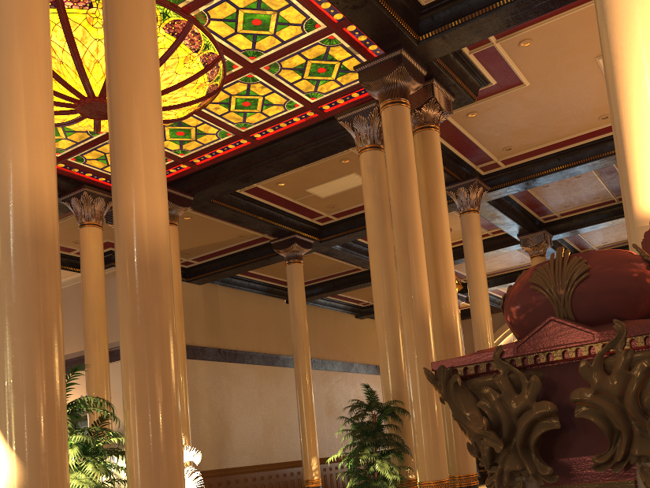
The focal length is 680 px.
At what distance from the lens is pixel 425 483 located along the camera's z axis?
7172 mm

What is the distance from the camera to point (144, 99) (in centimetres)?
489

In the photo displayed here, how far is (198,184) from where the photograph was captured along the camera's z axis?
11915 millimetres

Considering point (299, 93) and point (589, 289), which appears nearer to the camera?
point (589, 289)

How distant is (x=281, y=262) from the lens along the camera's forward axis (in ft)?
56.6

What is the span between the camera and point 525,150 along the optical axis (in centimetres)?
1212

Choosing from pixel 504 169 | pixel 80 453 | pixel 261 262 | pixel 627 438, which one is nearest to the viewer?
pixel 627 438

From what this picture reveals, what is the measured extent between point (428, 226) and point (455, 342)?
153cm

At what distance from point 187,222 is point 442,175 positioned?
6.65 m

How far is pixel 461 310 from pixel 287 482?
9945mm

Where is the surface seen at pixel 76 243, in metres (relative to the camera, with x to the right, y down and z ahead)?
(-5.06, 0.04, 14.74)

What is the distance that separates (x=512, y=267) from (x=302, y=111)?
11.4 meters

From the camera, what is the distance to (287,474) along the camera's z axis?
18252 mm

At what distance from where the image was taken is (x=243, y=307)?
61.1 ft

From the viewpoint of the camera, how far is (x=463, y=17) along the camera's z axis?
26.5ft

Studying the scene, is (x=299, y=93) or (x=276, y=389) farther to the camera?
(x=276, y=389)

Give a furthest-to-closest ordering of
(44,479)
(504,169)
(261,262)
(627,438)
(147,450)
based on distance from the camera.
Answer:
(261,262) → (504,169) → (147,450) → (44,479) → (627,438)

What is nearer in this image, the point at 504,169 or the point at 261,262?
the point at 504,169

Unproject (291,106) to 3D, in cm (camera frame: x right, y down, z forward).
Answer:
(-47, -186, 1011)

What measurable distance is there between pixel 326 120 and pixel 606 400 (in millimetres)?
9714

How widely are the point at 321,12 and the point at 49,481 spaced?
613 centimetres

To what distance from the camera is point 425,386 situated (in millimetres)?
7464

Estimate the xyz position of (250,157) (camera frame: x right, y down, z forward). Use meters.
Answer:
(-1.18, -1.31, 11.32)
